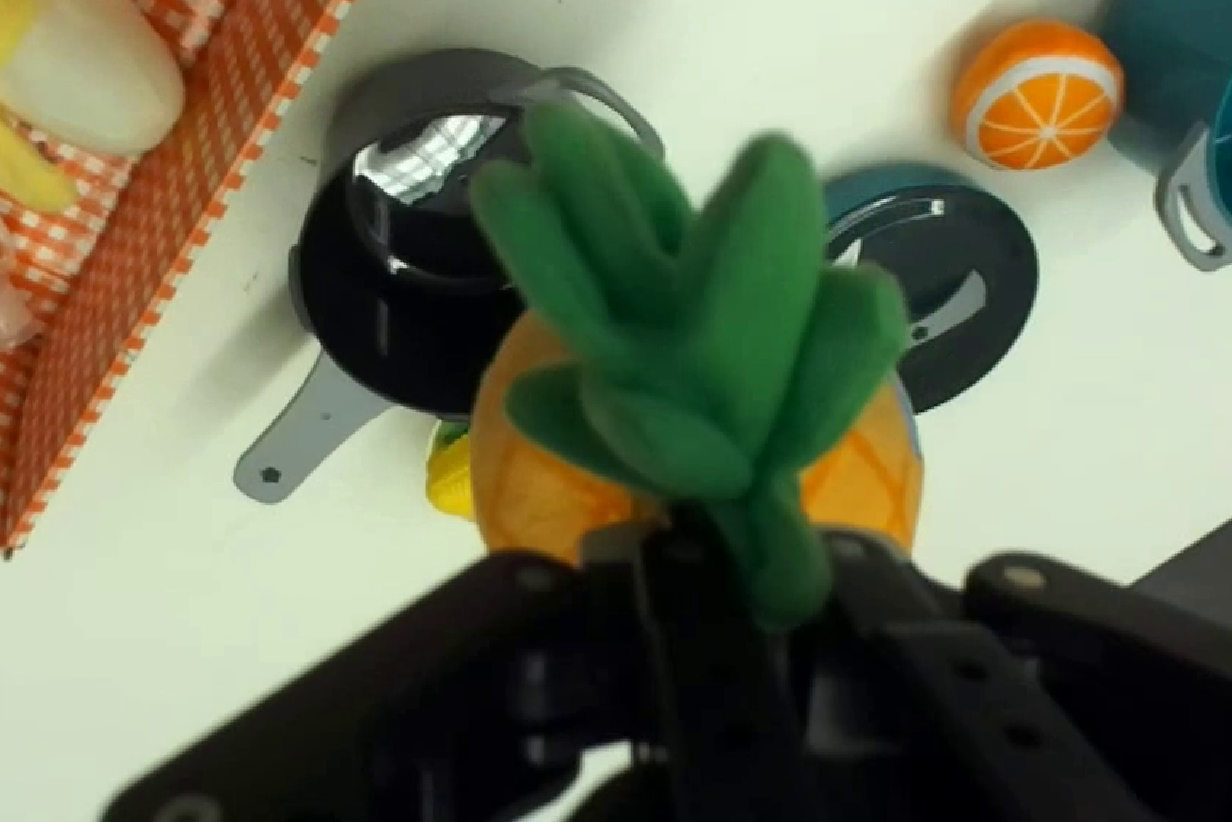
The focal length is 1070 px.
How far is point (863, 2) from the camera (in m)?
0.400
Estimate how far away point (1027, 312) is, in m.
0.447
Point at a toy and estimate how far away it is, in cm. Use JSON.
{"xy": [1037, 99], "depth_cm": 39.1}
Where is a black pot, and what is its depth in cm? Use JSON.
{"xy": [405, 296], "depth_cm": 38.7}
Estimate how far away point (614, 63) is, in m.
0.401
